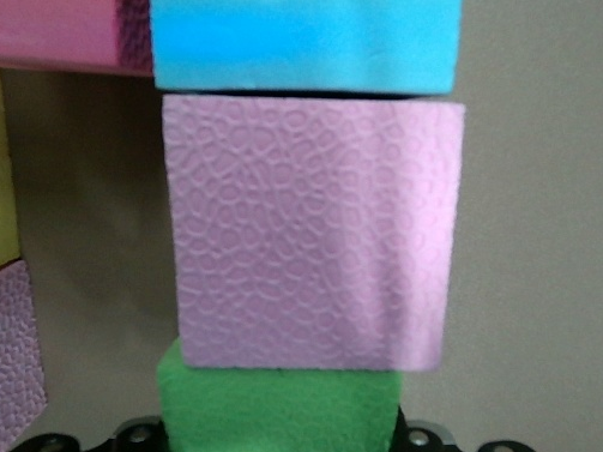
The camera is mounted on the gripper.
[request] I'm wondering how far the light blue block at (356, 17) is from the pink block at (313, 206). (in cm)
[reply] around 3.8 cm
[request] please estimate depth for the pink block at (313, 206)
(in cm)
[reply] around 9.6 cm
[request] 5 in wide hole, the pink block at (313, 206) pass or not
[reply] yes
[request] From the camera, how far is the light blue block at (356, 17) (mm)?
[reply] around 90 mm
